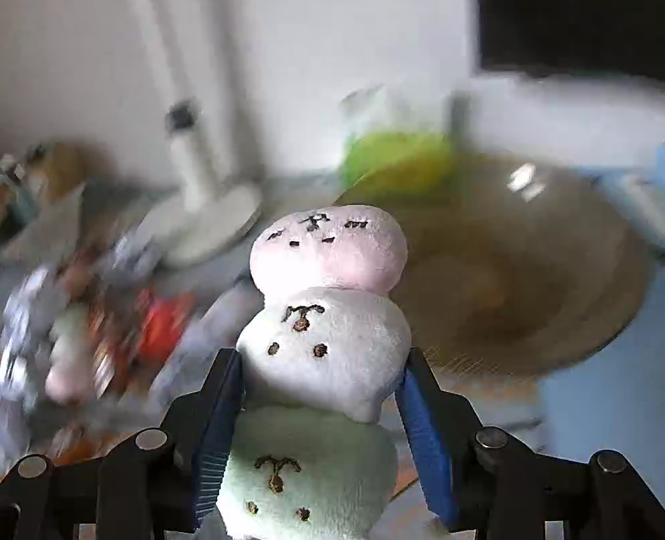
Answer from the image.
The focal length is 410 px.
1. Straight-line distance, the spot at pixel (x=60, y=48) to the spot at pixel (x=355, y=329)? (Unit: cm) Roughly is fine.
approx. 61 cm
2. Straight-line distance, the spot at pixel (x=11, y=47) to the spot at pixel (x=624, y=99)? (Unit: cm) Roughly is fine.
approx. 88 cm
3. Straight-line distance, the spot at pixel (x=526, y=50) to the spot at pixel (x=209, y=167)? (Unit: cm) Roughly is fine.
approx. 37 cm
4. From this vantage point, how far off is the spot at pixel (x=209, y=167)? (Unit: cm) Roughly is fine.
approx. 47 cm
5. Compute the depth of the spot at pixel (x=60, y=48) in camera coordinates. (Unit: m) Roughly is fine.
approx. 0.44 m
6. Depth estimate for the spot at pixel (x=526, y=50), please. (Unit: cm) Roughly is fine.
approx. 31 cm
